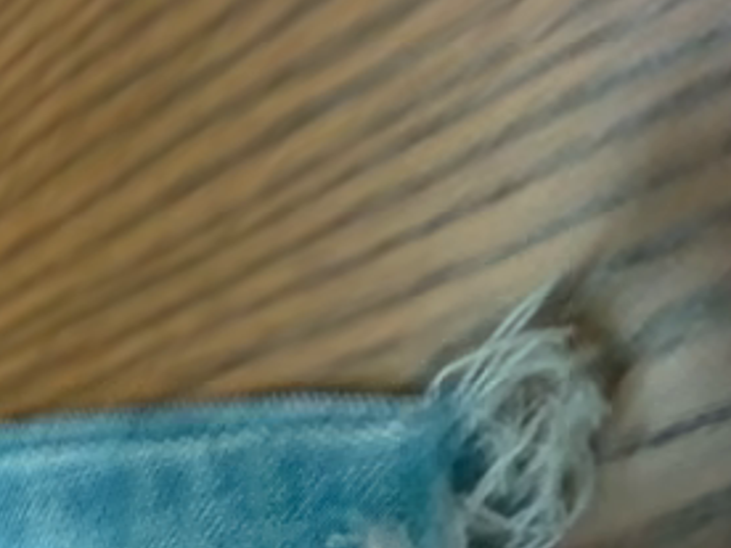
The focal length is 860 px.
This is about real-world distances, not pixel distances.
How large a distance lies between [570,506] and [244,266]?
0.042 meters

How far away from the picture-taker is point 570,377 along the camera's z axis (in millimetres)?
82

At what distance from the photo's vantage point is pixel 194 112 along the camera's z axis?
0.099 metres

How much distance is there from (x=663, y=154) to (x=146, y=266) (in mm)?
57

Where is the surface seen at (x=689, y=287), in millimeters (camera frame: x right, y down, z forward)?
(27, 1, 79)

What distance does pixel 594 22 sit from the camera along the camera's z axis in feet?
0.269

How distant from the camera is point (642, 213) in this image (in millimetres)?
81

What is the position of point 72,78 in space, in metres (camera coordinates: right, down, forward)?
(-0.037, -0.025, 0.106)

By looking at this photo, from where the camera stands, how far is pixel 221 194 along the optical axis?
9.7 cm

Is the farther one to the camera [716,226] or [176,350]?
[176,350]

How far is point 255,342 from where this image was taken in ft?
0.315

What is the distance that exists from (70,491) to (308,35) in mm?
63

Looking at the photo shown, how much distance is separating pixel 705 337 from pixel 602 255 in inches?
0.43

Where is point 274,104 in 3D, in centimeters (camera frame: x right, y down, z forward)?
(-1.0, -1.8, 9.5)

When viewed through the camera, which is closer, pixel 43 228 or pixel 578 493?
pixel 578 493

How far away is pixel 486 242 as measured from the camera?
8.6cm

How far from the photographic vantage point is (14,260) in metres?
0.110

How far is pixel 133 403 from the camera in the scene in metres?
0.103
